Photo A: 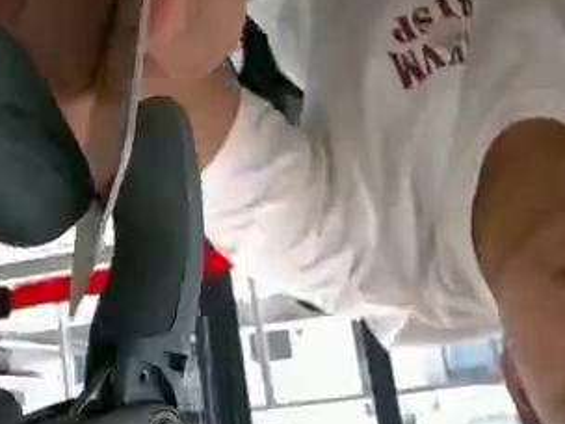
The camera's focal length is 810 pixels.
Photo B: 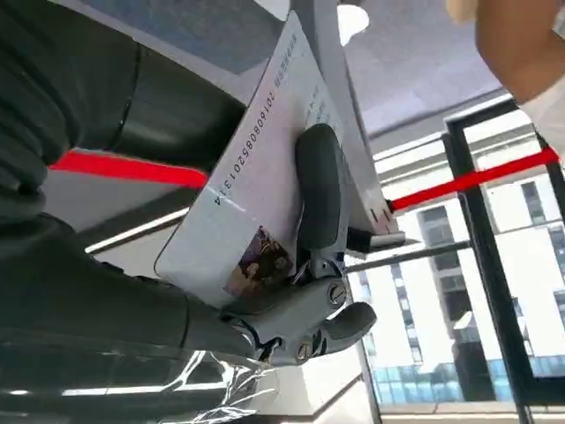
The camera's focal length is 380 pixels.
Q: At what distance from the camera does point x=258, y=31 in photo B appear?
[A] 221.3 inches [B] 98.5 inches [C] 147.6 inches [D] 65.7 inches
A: [D]
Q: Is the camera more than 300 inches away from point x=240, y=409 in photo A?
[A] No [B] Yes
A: [A]
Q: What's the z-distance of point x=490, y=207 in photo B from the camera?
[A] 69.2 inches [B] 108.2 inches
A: [B]
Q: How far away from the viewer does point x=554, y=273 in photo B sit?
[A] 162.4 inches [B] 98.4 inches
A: [B]
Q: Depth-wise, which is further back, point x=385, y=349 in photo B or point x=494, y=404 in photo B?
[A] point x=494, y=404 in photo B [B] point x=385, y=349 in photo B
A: [B]
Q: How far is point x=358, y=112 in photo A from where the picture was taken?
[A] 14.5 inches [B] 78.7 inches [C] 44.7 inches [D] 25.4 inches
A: [D]
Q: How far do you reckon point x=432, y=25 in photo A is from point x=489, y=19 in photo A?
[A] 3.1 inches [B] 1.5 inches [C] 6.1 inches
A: [B]
